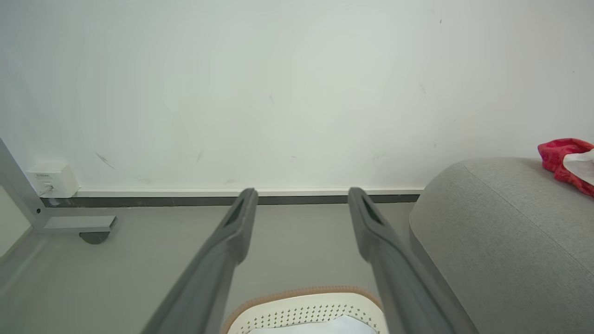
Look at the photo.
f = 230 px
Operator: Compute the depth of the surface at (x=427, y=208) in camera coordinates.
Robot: 58.0 cm
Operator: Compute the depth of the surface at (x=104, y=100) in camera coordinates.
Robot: 54.6 cm
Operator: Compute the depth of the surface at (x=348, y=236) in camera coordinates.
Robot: 73.0 cm
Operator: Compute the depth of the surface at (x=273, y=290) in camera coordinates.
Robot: 56.0 cm
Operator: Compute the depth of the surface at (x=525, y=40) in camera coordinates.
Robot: 59.8 cm
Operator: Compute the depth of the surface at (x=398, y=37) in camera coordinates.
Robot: 56.0 cm
